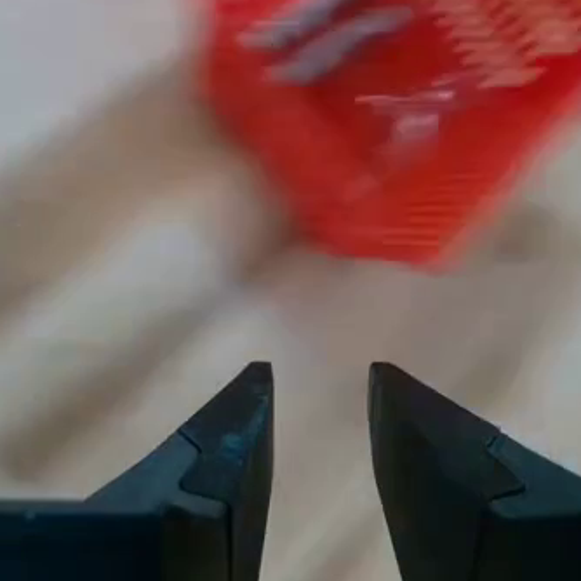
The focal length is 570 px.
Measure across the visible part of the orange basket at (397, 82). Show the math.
Actual span: about 13.3 cm
Edge pixels: (221, 120), (566, 120)
Span in pixels = 566 - 221 = 345 px
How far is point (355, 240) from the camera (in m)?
0.197
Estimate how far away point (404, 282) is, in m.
0.235
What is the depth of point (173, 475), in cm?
6.2
